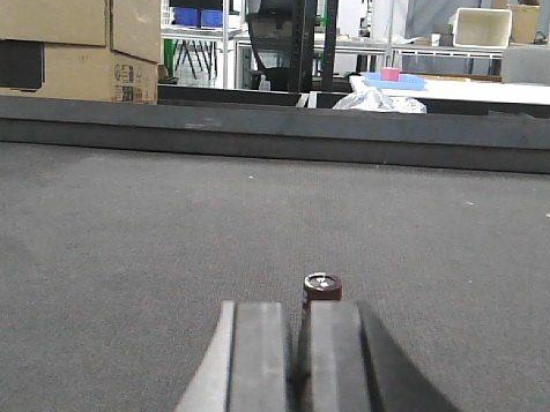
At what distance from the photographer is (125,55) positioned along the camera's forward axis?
95.3cm

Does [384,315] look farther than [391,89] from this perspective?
No

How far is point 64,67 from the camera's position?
907 mm

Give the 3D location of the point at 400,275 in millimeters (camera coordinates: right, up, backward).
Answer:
(116, -64, -525)

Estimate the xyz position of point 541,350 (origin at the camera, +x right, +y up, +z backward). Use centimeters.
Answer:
(19.4, -10.5, -41.6)

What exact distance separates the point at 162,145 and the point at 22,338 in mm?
536

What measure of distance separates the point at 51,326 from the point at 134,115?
52.6cm

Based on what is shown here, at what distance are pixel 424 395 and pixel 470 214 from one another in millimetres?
642

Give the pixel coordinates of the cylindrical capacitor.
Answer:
(322, 287)

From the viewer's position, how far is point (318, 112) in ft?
2.913

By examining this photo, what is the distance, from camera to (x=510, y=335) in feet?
1.424

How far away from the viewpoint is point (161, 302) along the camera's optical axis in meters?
0.460

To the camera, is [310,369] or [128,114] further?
[128,114]

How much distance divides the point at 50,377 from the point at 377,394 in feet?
1.086

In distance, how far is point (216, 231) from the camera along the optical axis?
0.609 m

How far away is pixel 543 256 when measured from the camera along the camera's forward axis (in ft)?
1.891

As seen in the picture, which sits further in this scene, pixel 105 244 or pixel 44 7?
pixel 44 7

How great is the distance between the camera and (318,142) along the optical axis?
884 millimetres
